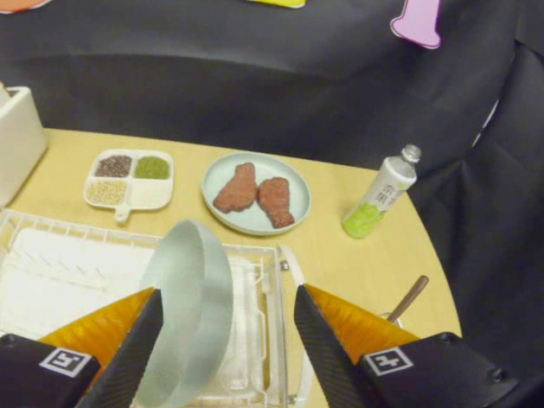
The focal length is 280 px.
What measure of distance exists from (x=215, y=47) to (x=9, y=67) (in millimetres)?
545

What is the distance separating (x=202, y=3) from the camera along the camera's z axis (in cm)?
40.0

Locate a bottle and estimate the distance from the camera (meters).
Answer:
(382, 194), 0.420 meters

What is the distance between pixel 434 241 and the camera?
0.94 metres

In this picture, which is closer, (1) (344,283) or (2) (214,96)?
(1) (344,283)

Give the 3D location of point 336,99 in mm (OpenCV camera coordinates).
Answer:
(165, -287, 628)

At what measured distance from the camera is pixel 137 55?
46.6 centimetres

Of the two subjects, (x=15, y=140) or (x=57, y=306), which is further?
(x=15, y=140)

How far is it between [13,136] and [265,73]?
536 millimetres

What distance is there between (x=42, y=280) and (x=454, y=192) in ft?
3.79

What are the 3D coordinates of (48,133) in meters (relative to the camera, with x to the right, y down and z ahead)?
(-0.527, -0.186, 0.483)

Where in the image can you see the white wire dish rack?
(15,280)

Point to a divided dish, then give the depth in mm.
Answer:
[131, 180], 448 mm

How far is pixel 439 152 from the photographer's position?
79.9cm

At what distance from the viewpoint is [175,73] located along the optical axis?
1.712 ft

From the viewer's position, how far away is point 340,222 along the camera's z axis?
21.09 inches

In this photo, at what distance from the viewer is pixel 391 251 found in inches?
20.45

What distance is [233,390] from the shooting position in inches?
10.32

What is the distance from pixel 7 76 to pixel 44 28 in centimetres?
19.8

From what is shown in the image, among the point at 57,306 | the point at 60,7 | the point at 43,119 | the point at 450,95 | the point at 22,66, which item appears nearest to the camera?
the point at 57,306
